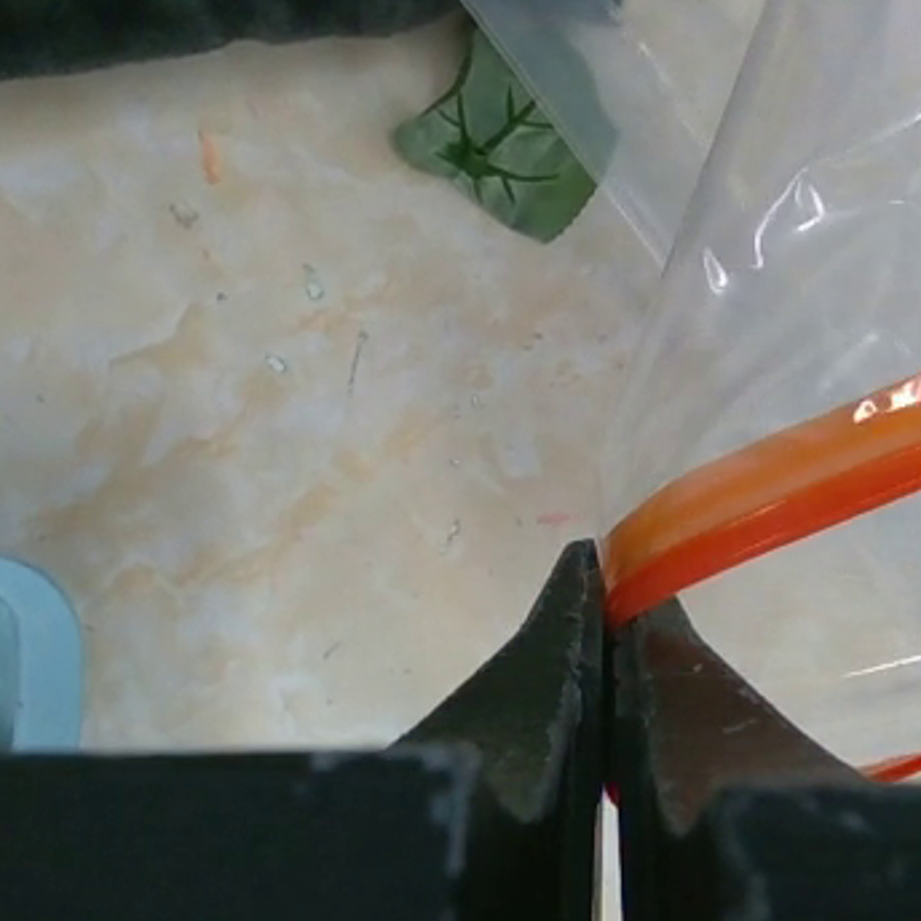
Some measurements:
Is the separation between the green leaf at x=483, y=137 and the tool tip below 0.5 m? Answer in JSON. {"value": true}
